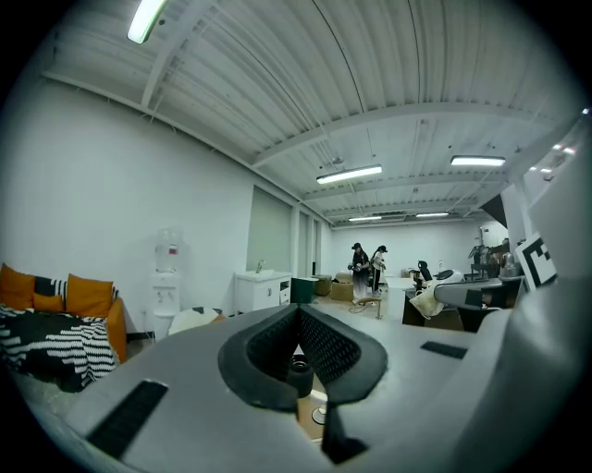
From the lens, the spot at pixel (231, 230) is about 211 cm away.
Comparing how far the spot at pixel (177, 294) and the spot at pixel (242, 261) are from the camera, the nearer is the spot at pixel (177, 294).
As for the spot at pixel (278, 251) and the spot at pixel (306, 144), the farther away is the spot at pixel (278, 251).
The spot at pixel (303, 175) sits 286 cm from the camera.
